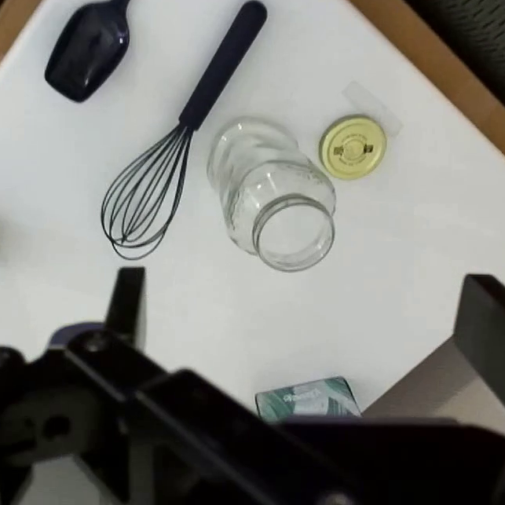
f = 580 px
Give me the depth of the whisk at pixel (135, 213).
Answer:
58.7 centimeters
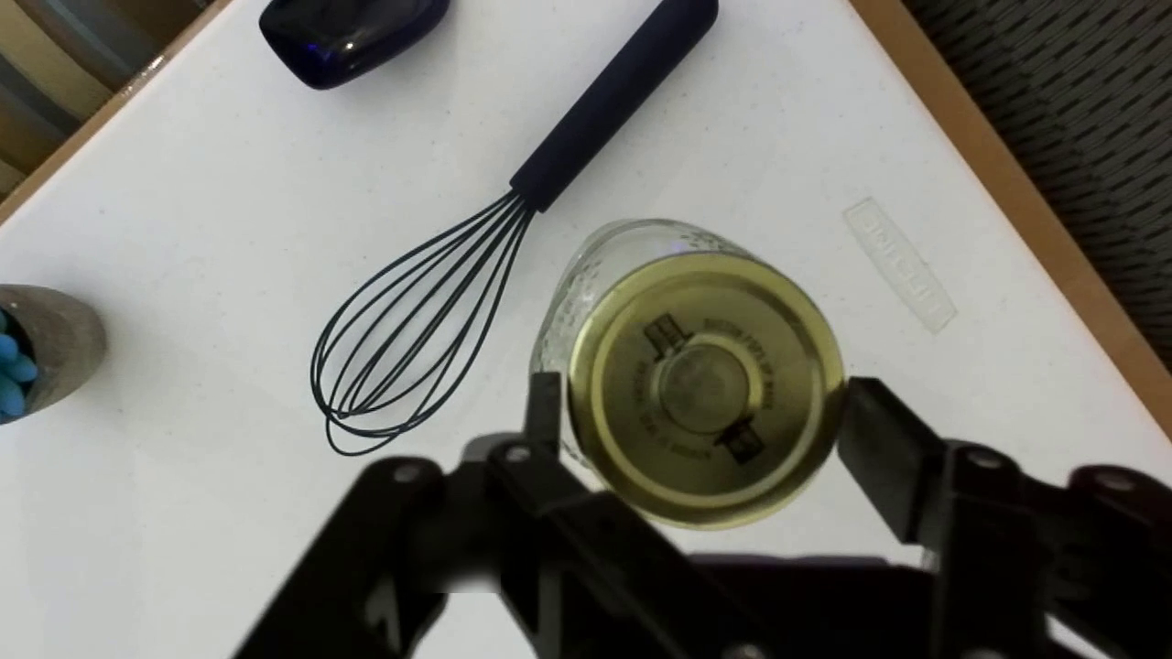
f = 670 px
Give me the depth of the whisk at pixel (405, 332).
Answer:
33.9 centimeters
